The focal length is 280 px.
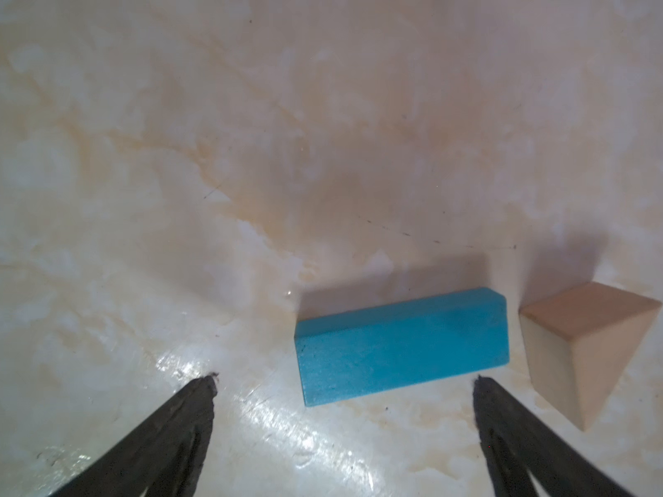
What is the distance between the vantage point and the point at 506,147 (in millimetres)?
118

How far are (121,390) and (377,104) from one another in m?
0.157

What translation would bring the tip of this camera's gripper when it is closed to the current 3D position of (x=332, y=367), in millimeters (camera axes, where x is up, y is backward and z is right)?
(2, -17, -2)

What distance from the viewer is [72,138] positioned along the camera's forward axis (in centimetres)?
10.6

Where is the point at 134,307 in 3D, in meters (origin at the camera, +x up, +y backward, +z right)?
(-0.023, -0.117, -0.082)

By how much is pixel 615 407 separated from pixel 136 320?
23.7 cm

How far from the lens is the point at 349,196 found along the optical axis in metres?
0.117

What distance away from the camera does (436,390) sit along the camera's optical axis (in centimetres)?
13.5

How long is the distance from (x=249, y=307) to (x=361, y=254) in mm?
53

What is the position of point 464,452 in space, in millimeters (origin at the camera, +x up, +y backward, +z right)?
(-96, -141, 67)

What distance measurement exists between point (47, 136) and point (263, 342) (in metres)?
0.111

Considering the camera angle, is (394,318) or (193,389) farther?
(394,318)

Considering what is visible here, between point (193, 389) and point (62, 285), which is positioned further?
point (62, 285)

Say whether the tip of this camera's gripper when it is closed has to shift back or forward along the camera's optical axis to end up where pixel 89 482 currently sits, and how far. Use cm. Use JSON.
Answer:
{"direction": "back", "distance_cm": 3.7}

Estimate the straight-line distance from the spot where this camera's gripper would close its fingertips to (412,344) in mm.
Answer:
38

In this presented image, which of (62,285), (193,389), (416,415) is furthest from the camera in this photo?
(416,415)

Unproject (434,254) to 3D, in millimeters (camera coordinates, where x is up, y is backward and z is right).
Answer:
(-2, -124, 46)

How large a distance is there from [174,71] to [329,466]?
0.174m

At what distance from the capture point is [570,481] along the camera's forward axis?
5.9cm

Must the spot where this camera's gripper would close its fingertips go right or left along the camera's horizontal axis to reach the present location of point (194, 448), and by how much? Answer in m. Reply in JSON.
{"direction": "left", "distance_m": 0.047}

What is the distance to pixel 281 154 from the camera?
112mm

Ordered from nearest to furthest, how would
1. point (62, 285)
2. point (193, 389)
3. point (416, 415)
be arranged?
point (193, 389)
point (62, 285)
point (416, 415)

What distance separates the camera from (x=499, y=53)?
111mm

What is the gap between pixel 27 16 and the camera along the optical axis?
0.322ft

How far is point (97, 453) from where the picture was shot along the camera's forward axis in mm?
127

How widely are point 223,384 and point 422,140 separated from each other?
132 mm
